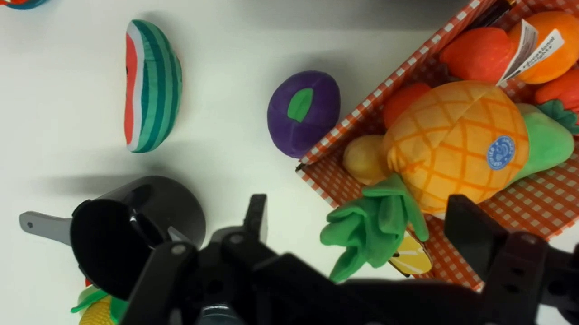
the round blue badge grip opening - 23 mm.
Distance (the round blue badge at (500, 152), the box at (543, 194)) - 101 mm.
distance camera to the white tag - 212 mm.
